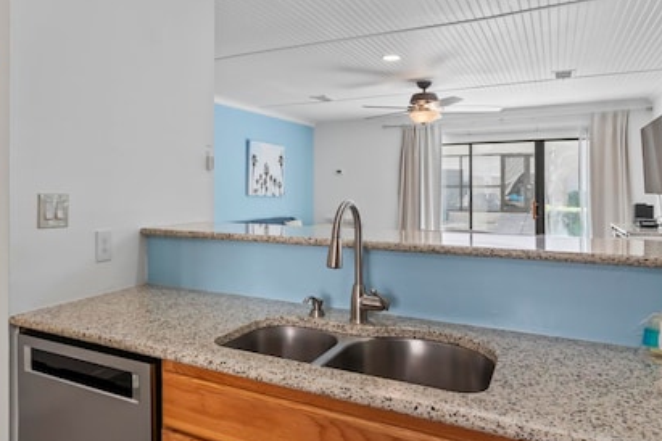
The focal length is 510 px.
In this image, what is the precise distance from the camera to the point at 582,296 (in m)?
1.54

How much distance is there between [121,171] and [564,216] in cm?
636

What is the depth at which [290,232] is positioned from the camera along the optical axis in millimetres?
2015

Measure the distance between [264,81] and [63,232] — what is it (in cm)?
332

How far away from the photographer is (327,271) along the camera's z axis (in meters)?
1.83

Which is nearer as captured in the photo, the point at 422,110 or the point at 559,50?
the point at 559,50

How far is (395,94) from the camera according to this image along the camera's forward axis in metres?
5.48

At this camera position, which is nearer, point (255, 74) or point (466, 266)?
point (466, 266)

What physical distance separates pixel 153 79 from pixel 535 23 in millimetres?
2384

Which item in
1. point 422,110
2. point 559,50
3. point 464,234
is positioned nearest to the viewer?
point 464,234

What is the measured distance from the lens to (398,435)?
3.64 ft

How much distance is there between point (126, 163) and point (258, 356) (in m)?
1.05

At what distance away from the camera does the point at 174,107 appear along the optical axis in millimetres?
2173

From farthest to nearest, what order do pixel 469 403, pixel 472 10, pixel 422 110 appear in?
pixel 422 110 > pixel 472 10 > pixel 469 403

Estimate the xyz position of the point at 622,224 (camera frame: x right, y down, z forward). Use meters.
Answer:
(3.34, 0.01, 6.44)

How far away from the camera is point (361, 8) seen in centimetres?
285

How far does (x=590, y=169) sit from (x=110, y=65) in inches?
245

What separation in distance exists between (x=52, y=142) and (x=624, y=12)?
3119 millimetres

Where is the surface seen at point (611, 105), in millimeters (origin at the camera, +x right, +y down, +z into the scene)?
(3290, -1398, 6442)

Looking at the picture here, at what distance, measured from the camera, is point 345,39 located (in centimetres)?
343

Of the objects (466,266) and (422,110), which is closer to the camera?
(466,266)

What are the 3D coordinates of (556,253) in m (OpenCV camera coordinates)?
(0.61, 0.08, 1.52)

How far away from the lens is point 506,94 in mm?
5622
